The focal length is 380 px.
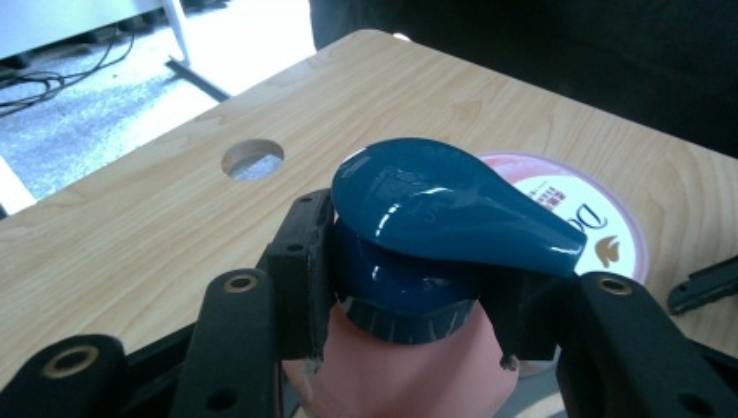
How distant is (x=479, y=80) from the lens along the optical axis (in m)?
0.386

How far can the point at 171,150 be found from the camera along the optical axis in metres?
0.313

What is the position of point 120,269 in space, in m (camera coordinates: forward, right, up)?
(0.237, -0.157, -0.038)

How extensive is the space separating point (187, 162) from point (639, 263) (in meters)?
0.304

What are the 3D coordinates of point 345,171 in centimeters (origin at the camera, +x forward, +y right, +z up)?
(9.0, -0.6, 0.9)

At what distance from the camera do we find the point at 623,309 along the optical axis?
6.5cm

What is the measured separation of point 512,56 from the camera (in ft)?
3.791

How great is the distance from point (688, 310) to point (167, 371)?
0.268m

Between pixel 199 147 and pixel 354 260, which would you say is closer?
pixel 354 260

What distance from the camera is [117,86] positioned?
1.524m

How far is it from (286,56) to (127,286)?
159.0cm

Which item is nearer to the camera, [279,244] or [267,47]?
[279,244]

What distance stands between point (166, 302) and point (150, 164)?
0.133 meters

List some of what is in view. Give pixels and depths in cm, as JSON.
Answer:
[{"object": "white printed lid", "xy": [601, 227], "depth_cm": 16.8}, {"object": "pink bottle", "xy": [392, 375], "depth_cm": 9.8}]

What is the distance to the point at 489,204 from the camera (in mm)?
78

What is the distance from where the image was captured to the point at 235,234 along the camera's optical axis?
0.839 feet

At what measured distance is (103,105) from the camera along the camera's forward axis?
1440mm

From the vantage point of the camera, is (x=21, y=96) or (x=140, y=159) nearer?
(x=140, y=159)
